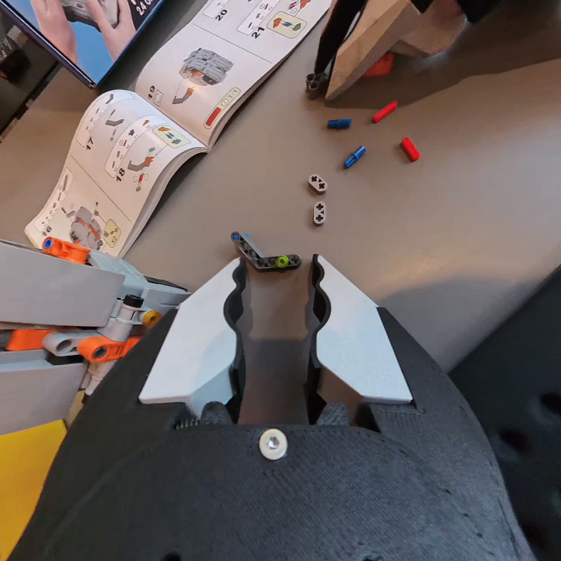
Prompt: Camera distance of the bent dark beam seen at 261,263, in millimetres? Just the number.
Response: 161

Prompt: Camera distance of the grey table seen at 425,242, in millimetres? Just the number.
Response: 139

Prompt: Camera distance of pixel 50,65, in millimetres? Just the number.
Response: 297

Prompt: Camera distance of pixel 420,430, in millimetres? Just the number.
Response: 56

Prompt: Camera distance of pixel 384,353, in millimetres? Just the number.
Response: 75

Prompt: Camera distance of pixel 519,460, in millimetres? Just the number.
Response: 94

